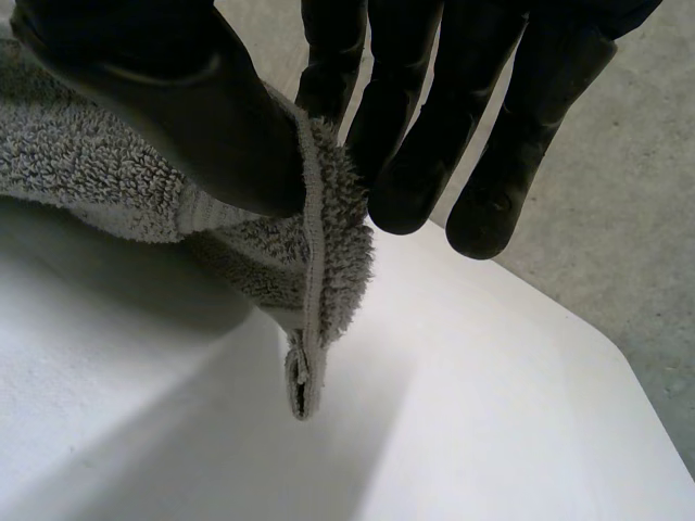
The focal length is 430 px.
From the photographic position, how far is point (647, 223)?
584 millimetres

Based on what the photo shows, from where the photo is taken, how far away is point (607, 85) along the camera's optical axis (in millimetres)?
559

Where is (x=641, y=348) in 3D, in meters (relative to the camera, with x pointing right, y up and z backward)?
(0.442, -0.137, -0.629)

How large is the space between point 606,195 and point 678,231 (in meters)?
0.102

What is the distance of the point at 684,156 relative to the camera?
0.550 metres

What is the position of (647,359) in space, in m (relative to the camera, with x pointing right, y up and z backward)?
(0.452, -0.153, -0.630)

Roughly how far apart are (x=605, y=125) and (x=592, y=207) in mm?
112

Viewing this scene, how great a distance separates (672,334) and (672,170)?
0.771 ft

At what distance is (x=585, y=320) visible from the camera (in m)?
0.642

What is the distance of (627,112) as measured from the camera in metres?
0.559

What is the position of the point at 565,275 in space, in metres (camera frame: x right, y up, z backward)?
(0.332, -0.027, -0.638)

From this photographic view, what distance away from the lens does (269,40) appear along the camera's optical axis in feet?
2.289

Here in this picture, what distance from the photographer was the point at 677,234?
57.6 centimetres

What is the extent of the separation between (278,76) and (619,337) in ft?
2.208

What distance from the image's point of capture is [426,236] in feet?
1.913

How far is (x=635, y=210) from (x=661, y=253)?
71 mm

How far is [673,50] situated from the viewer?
0.526 m

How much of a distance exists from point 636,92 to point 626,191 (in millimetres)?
128
